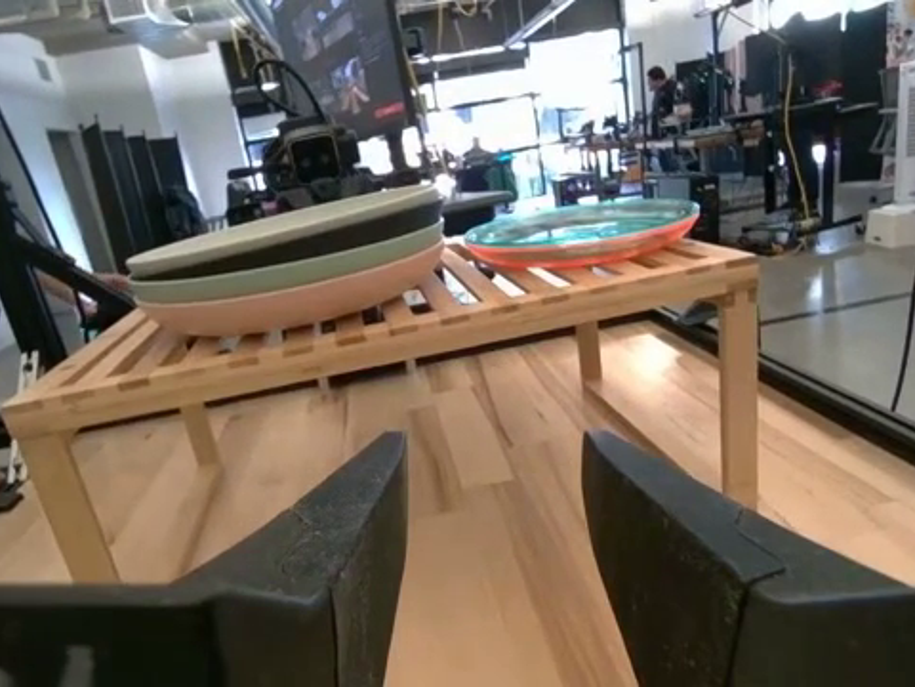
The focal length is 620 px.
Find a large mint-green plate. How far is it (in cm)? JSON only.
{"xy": [288, 275], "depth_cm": 32.2}
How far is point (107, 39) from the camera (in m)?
4.703
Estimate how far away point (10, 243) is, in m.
0.667
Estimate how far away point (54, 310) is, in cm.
73.4
